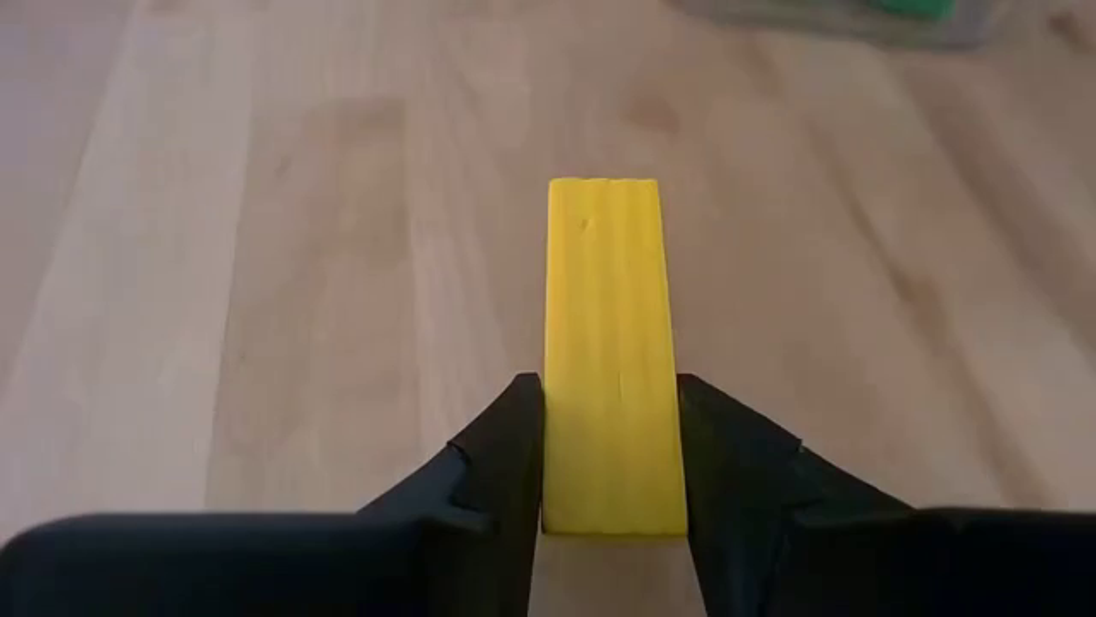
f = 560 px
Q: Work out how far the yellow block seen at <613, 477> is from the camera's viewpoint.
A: 9.0 cm
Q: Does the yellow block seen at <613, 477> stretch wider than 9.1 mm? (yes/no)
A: yes
